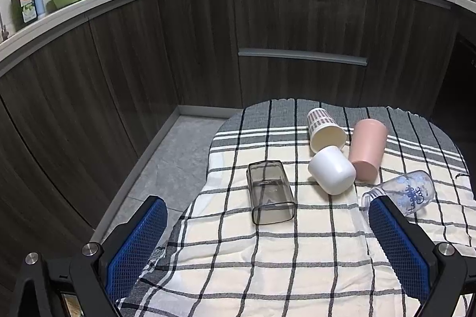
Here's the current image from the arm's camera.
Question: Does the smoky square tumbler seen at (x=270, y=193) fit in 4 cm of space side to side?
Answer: No.

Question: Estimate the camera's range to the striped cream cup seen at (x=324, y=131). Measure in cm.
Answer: 45.9 cm.

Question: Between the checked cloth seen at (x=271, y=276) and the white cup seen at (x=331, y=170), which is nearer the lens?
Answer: The checked cloth.

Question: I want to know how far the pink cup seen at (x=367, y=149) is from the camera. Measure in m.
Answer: 0.419 m.

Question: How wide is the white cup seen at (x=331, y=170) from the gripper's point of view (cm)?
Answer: 6.5 cm.

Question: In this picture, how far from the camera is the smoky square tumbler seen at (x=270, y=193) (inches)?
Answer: 16.4 in.

